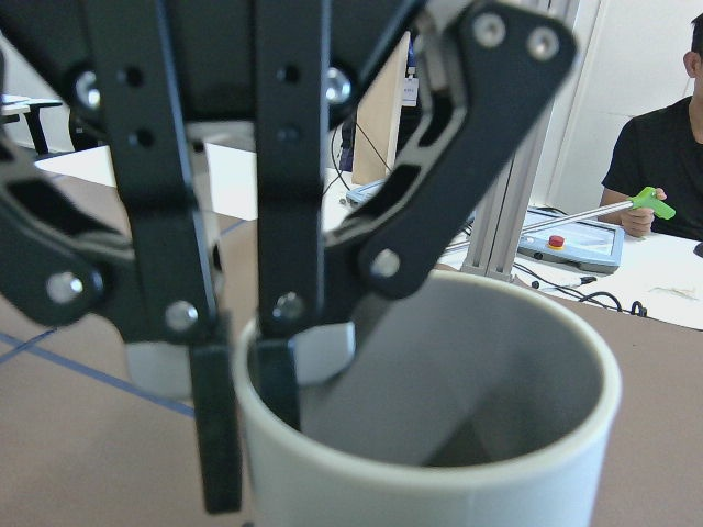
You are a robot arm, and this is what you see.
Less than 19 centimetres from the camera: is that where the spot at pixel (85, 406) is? No
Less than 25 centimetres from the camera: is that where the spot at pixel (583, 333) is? Yes
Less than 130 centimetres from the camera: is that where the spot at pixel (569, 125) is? No
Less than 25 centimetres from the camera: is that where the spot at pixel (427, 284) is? Yes
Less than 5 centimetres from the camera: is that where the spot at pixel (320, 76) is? No
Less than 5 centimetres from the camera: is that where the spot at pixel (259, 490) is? No
